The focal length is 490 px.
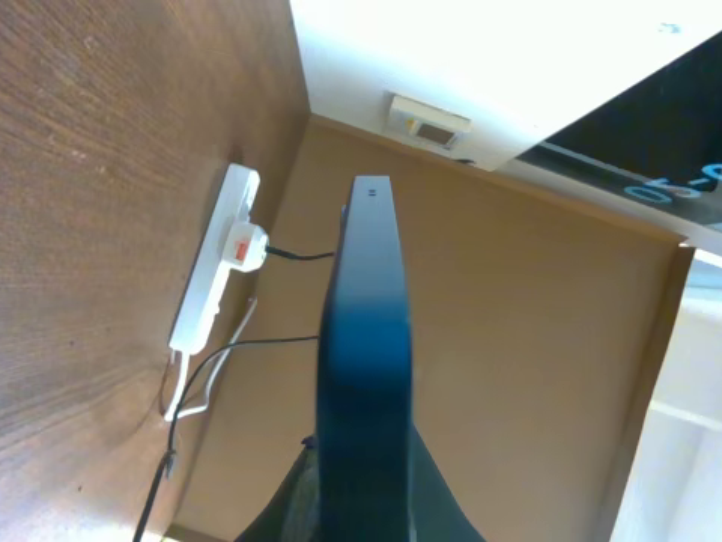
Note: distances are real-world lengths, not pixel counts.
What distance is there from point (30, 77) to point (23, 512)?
0.888 ft

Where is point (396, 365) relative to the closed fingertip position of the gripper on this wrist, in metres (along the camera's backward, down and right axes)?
(0.037, -0.023, 0.002)

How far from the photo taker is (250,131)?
546 millimetres

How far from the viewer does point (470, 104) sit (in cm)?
64.3

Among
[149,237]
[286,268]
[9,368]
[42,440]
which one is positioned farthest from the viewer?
[286,268]

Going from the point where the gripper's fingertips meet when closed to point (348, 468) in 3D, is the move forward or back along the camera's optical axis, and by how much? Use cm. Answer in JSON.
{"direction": "back", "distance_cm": 3.8}

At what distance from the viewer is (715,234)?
0.97m

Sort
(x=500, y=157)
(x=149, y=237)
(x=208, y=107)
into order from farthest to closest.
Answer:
(x=500, y=157) > (x=208, y=107) > (x=149, y=237)

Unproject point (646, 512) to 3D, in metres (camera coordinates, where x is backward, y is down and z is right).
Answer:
(-2.109, 1.076, 1.271)

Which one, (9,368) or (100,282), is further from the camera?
(100,282)

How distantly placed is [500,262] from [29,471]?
2.531ft

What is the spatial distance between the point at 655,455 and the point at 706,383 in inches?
15.29

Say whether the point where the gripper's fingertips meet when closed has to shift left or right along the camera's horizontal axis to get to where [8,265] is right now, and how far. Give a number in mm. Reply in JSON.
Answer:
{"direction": "left", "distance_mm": 164}

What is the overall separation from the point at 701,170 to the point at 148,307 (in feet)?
2.60

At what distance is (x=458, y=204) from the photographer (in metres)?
0.90

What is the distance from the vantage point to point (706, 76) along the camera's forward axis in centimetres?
49.7

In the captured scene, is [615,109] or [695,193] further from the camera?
[695,193]

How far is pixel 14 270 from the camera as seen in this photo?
23.4 cm

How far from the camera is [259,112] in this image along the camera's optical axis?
1.816 ft

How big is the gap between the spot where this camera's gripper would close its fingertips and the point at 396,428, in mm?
41

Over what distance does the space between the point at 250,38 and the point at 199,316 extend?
275 millimetres

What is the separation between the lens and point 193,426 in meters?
0.76

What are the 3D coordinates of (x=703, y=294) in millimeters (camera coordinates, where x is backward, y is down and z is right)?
(-1562, 77, 1131)

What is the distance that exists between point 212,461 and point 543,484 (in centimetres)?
61.8

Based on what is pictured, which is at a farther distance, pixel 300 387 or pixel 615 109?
pixel 300 387

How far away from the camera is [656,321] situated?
91.7 centimetres

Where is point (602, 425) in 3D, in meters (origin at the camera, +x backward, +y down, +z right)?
(-0.913, 0.295, 0.462)
